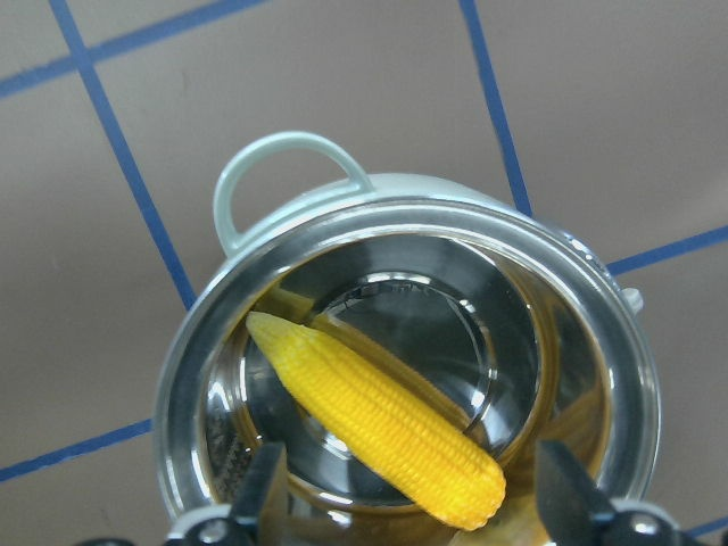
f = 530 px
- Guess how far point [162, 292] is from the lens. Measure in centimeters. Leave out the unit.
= 35.6
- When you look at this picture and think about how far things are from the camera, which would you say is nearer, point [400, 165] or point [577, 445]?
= point [577, 445]
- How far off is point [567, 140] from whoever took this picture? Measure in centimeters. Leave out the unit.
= 34.8
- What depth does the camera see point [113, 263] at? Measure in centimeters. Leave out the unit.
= 35.0
